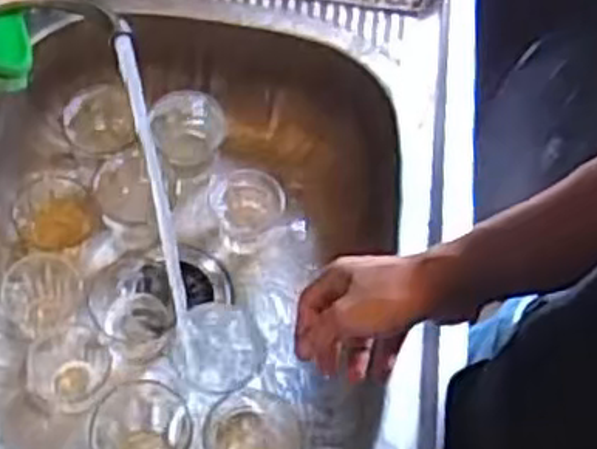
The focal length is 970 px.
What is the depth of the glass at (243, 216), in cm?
93.2
